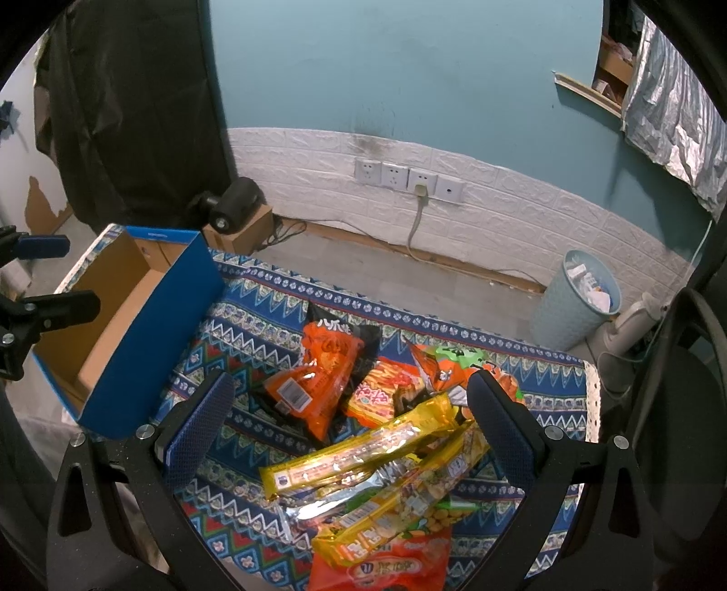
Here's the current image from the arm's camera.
[request] how about the surface at (546, 296), is it farther than 100 centimetres from the camera
True or false?
[reply] false
[request] Pick the nearer of the surface at (285, 384) and the surface at (381, 270).
[reply] surface at (285, 384)
[request] I'd like the distance from the camera to the surface at (394, 294). Answer in cm.
[reply] 89.7
[request] depth from camera for the surface at (579, 221)
Answer in cm.
[reply] 62.8
[request] Guess how far the surface at (311, 227) is from the lens. Answer in cm.
[reply] 107.3
[request] The surface at (311, 227) is how far from the surface at (285, 384)? Answer in cm.
[reply] 88.0
